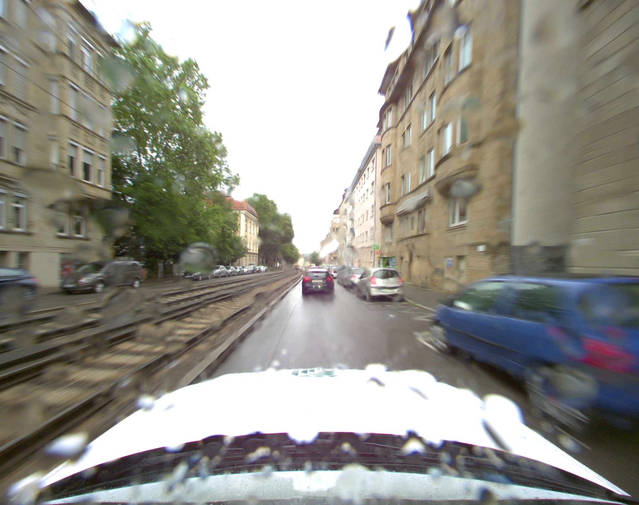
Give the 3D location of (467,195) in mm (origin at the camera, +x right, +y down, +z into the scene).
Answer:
(6528, -2485, 12508)

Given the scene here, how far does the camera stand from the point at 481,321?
3.78 metres

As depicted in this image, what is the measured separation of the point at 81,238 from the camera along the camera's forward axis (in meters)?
18.8

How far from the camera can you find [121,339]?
5.29m

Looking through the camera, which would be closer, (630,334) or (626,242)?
(630,334)

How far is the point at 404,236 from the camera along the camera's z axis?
21.2 meters

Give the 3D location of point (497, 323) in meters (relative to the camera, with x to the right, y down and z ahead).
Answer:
(2.24, 0.89, 3.50)

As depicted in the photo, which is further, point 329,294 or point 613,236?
point 329,294

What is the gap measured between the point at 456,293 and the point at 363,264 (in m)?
33.7

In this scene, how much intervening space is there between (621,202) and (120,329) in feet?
37.8

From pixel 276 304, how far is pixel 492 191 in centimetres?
942

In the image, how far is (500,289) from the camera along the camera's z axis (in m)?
3.59

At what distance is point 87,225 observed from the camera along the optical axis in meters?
19.1

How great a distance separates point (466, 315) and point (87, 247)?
944 inches

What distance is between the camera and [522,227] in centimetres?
1054

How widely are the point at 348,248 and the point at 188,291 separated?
144 feet

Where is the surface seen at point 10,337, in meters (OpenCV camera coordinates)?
(-6.58, 1.77, 5.53)

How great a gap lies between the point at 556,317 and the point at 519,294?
0.92m

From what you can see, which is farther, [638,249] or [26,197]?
[26,197]

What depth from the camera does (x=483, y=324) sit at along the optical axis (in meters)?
3.72

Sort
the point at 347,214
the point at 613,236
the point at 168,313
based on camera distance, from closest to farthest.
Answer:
the point at 613,236, the point at 168,313, the point at 347,214

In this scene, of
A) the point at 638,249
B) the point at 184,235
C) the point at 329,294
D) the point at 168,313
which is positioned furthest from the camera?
the point at 184,235

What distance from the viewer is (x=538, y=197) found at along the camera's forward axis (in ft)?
34.7
